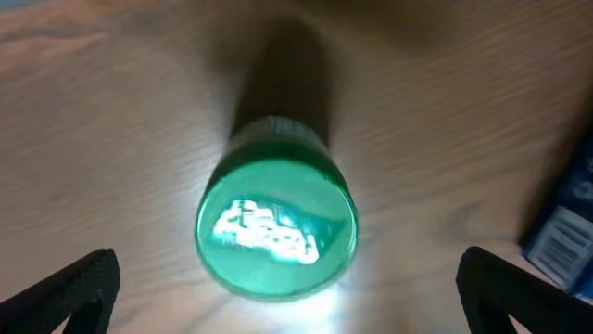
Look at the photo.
What's the depth of the glossy round green lid in this frame? [inches] Just the number. -> 4.7
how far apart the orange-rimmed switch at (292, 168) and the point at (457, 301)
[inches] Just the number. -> not found
Is the point at (466, 139) nearer than 5 inches to the camera or not? Return a boolean. -> false
